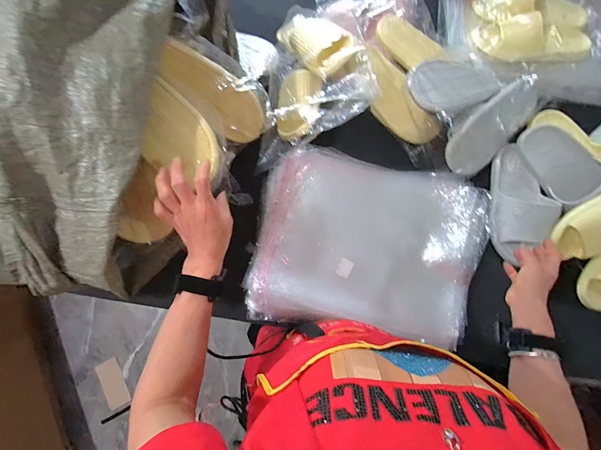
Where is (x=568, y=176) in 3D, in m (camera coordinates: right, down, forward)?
(0.557, -0.101, 0.613)

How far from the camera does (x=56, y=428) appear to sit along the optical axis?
1.22 m

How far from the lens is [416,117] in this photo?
2.142ft

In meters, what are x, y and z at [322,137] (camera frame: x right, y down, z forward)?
(0.052, -0.210, 0.705)

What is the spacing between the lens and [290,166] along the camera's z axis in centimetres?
59.7

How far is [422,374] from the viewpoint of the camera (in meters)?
0.25

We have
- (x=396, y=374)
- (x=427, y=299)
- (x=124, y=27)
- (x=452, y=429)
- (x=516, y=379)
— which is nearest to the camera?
(x=452, y=429)

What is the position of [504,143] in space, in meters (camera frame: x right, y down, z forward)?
(0.446, -0.179, 0.646)

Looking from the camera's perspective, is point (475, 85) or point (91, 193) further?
point (475, 85)

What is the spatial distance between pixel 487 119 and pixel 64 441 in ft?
6.13

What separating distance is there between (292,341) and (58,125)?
444 millimetres

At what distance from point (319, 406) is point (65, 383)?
61.57 inches

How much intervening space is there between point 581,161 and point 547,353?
41.8 cm

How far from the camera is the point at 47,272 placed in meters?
0.39

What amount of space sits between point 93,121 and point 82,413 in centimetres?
152.6

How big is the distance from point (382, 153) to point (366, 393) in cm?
57.3

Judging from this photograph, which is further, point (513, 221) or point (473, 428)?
point (513, 221)

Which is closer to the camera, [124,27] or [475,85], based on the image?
[124,27]

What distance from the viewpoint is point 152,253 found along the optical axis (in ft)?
1.53

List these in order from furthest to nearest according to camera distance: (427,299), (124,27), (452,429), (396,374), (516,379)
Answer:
(427,299), (516,379), (124,27), (396,374), (452,429)

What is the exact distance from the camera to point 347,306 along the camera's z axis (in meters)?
0.56

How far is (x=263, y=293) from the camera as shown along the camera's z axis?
0.54 metres

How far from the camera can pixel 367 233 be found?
597mm
